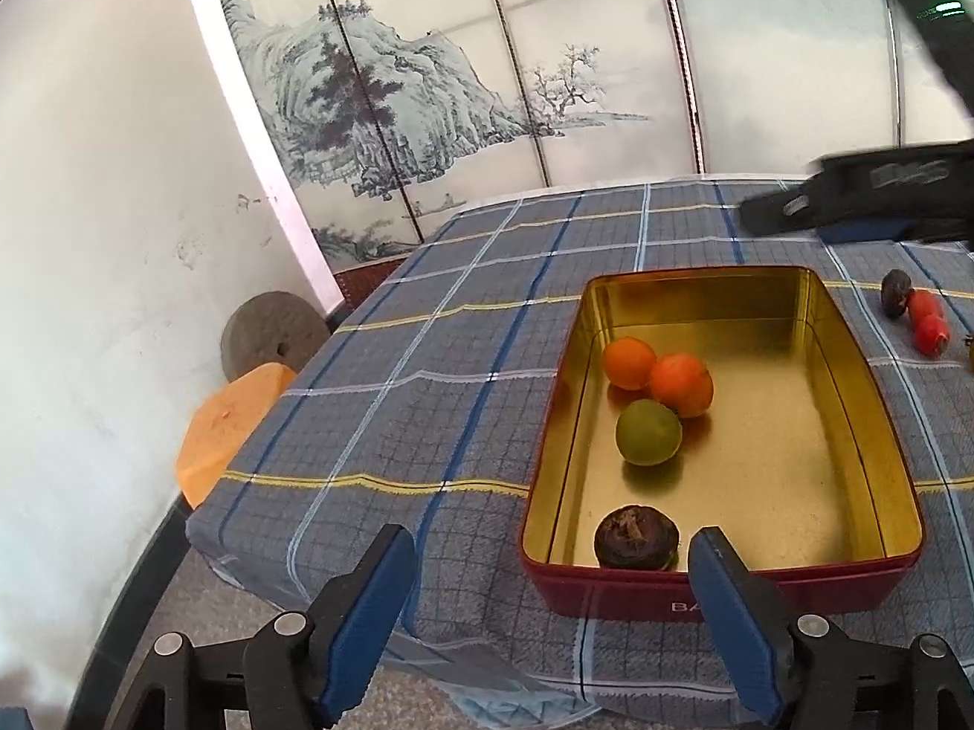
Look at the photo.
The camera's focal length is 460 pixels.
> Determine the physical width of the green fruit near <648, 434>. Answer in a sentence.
The green fruit near <648, 434> is approximately 3.7 centimetres in width.
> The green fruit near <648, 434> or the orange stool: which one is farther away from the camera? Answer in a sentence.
In terms of distance to the camera, between the green fruit near <648, 434> and the orange stool the larger belongs to the orange stool.
